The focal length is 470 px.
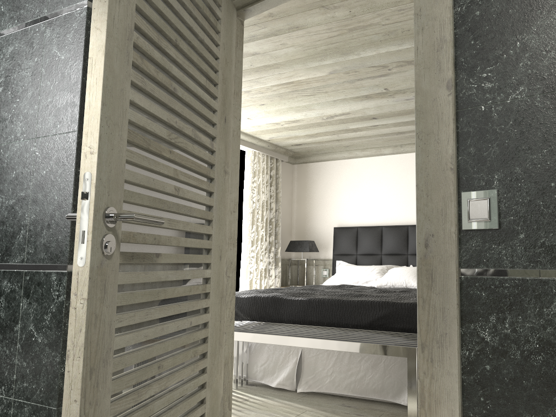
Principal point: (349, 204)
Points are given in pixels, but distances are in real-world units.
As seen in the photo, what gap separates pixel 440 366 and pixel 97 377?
1.06 meters

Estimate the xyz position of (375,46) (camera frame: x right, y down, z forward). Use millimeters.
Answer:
(210, -1252, 3760)

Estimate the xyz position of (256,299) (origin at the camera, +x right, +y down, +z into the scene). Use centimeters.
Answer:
(-86, 87, 436)

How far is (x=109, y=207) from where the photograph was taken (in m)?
1.41

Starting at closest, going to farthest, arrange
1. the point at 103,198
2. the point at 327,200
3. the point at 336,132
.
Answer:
the point at 103,198
the point at 336,132
the point at 327,200

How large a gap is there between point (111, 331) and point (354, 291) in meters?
3.61

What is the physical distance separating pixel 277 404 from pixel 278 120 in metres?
3.31

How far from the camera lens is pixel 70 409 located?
128 centimetres

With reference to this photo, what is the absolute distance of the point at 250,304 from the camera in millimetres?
4378

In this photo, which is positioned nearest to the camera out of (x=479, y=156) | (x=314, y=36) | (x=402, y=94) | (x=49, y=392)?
(x=479, y=156)

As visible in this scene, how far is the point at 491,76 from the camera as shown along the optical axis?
1.61 m

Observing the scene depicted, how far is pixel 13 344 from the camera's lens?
200 cm

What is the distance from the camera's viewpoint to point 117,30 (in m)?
1.47

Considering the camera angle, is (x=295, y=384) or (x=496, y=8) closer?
(x=496, y=8)

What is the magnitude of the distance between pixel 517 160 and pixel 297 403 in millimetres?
2914

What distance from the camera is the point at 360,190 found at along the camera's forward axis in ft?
23.8

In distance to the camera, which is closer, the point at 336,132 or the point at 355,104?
the point at 355,104

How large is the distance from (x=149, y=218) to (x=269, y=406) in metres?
2.60

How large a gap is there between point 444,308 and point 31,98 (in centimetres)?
201

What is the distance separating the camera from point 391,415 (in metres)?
3.42

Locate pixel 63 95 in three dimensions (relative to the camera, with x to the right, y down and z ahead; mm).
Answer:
(-1222, -468, 2033)

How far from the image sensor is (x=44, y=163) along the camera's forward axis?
204cm

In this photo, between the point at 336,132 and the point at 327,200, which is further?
the point at 327,200
